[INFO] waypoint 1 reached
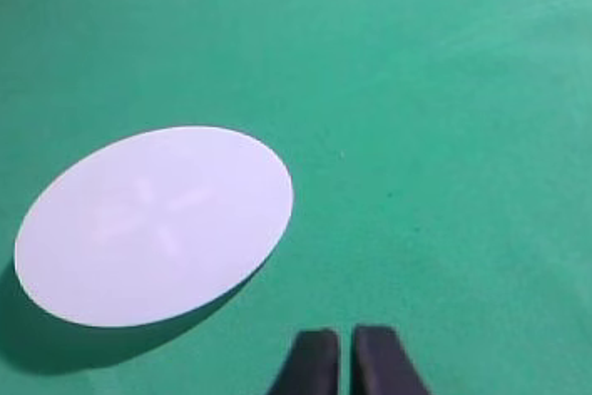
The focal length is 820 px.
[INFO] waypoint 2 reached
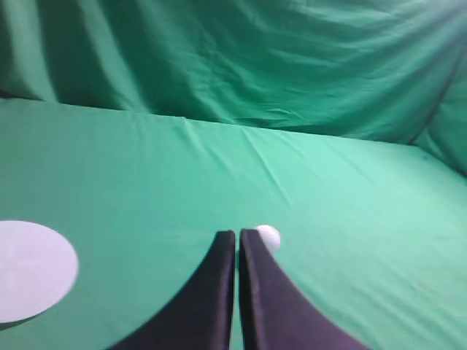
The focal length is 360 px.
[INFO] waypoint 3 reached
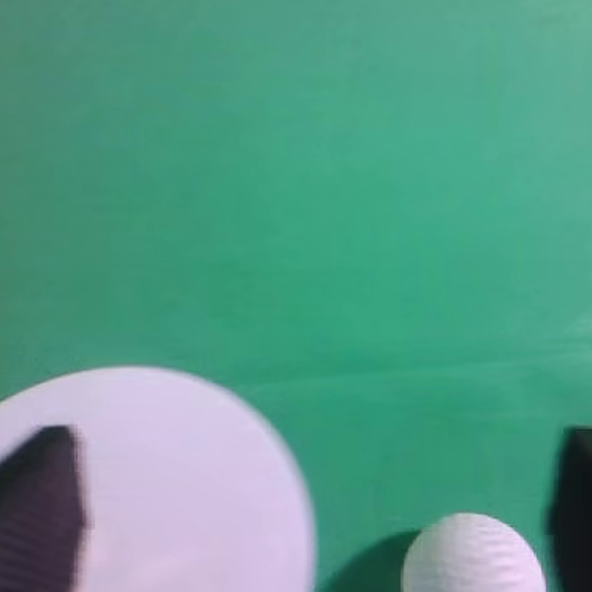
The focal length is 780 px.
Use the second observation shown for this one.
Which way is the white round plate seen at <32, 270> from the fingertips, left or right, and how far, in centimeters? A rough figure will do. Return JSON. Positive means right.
{"right_cm": -19}
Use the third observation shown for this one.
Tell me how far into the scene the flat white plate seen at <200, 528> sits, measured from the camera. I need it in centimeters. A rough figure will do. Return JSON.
{"answer_cm": 21}
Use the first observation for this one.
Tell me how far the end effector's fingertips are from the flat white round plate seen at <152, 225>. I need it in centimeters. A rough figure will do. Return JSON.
{"answer_cm": 23}
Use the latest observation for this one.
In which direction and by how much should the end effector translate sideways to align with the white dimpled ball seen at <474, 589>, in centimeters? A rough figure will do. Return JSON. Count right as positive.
{"right_cm": 4}
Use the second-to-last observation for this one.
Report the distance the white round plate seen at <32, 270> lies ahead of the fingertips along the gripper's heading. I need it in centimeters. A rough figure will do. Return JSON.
{"answer_cm": 18}
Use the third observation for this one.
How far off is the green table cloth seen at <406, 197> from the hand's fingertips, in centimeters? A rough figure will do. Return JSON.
{"answer_cm": 13}
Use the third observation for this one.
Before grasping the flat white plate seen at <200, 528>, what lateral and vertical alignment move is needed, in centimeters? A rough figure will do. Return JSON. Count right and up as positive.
{"right_cm": -3, "up_cm": -7}
